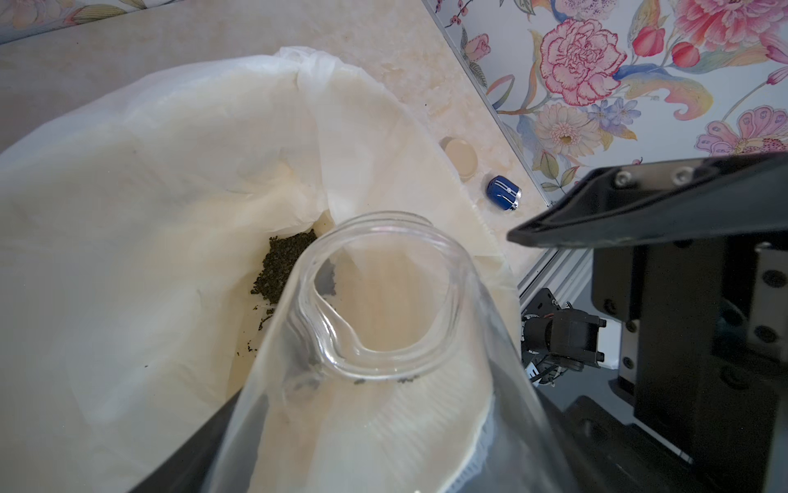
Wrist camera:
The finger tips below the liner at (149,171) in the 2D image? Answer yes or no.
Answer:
Yes.
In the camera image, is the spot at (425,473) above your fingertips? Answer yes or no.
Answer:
No.
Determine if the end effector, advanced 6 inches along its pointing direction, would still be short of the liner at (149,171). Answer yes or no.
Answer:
No.
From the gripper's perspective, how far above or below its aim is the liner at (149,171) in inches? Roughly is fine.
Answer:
Up: 2 inches.
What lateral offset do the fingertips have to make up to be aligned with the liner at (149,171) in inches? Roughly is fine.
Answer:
Left: 5 inches.
